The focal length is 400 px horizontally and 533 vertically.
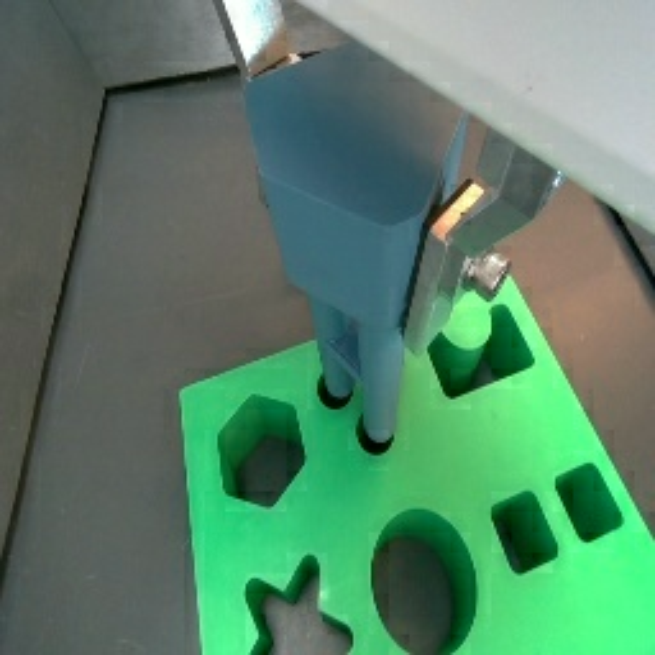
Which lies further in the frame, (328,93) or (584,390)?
(584,390)

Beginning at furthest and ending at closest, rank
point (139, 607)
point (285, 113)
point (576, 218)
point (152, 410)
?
point (576, 218) > point (152, 410) > point (139, 607) > point (285, 113)

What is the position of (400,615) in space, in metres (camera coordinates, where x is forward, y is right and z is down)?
(0.235, 0.048, 0.126)

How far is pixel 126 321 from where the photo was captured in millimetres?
336

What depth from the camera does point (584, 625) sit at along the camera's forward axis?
0.189m

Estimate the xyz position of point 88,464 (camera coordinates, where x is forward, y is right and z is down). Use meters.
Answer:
(0.285, -0.166, 0.072)

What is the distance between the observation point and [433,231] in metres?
0.116

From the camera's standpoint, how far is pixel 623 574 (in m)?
0.197

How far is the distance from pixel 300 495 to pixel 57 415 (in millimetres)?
207

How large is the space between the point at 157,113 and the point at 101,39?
0.306 ft

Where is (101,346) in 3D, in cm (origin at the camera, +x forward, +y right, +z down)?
(32.6, -17.9, 1.0)

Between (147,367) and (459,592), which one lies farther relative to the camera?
(147,367)

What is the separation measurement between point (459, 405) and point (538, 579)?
3.02 inches

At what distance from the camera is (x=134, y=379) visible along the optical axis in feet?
1.023

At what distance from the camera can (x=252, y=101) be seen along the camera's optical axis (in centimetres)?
13.3

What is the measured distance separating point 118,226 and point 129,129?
115mm

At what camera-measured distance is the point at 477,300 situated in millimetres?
269

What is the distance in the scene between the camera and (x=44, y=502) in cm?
27.5

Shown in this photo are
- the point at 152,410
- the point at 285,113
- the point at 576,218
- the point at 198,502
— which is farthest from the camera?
the point at 576,218

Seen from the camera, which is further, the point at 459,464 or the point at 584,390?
the point at 584,390

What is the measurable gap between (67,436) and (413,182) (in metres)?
0.293

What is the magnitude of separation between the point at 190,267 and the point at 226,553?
0.682 ft

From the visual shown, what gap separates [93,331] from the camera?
333mm
